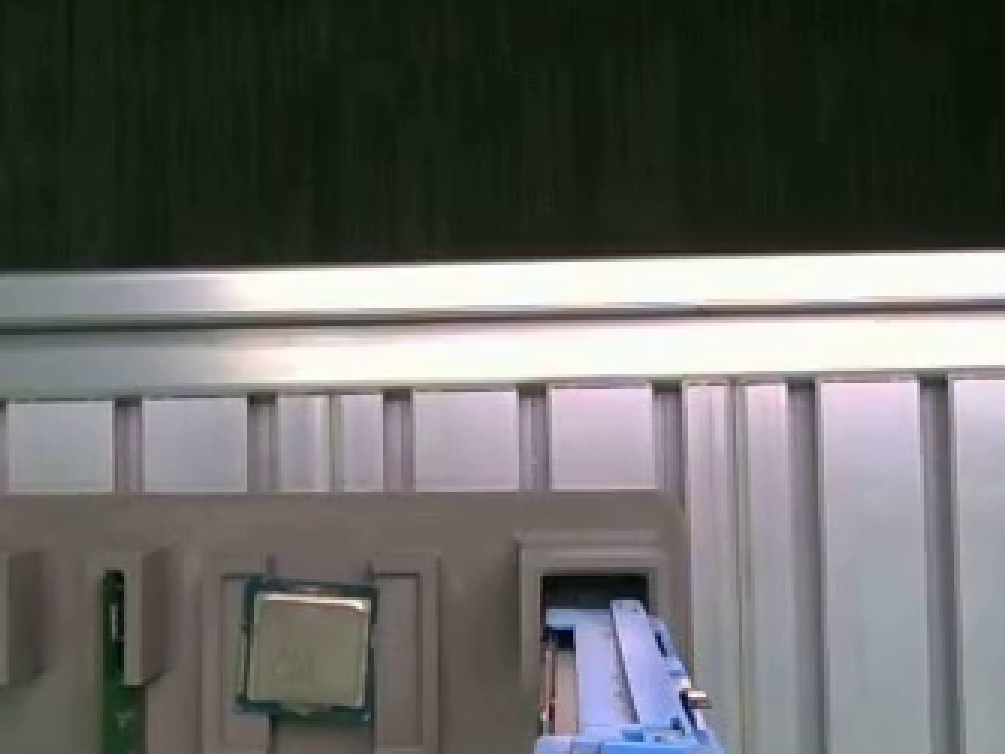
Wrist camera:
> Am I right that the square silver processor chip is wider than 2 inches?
nope
